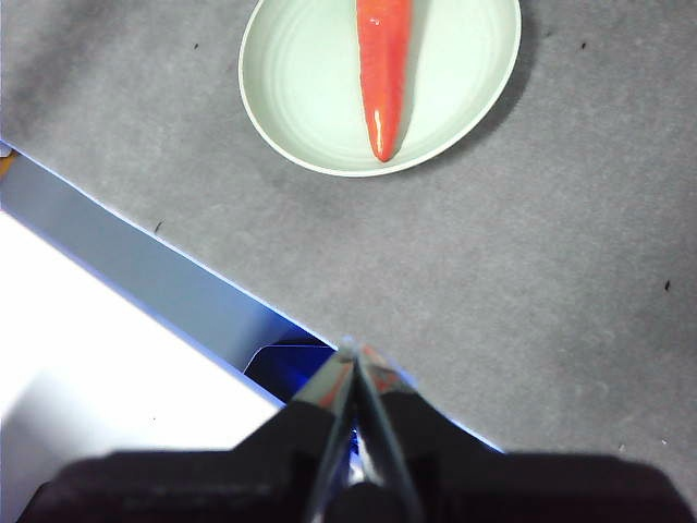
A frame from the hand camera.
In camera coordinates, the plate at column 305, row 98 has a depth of 36.9 cm.
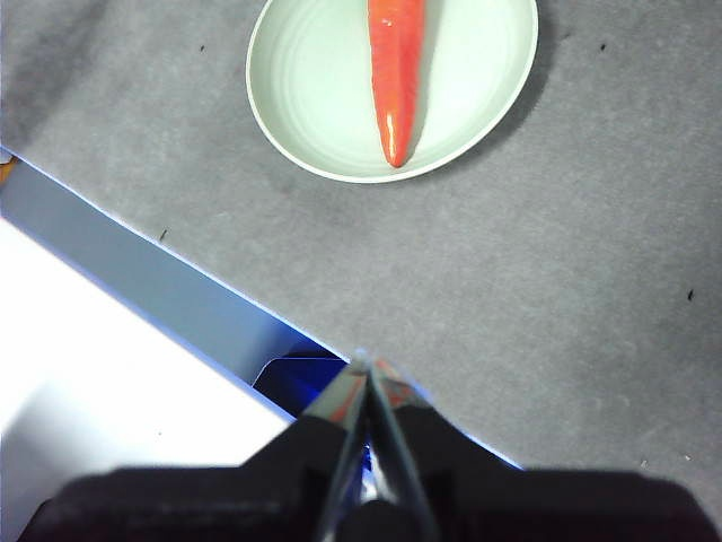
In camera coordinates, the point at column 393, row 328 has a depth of 32.0 cm.
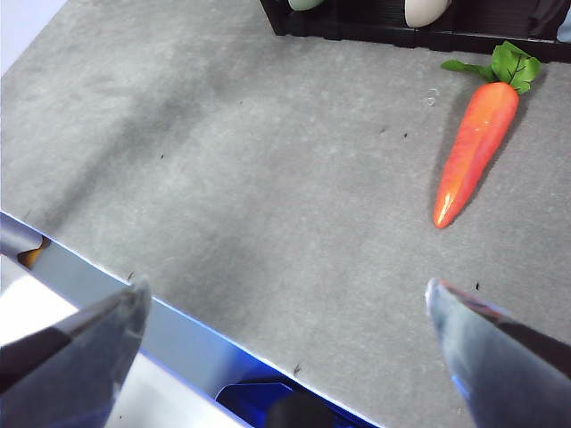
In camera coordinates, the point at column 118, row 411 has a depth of 36.2 cm.
